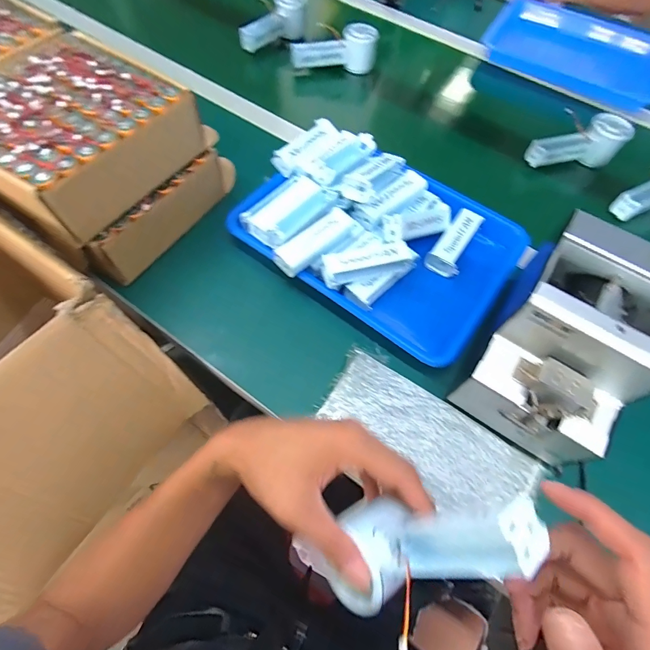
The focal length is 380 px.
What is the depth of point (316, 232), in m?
0.44
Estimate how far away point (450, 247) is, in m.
0.49
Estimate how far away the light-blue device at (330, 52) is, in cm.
68.7
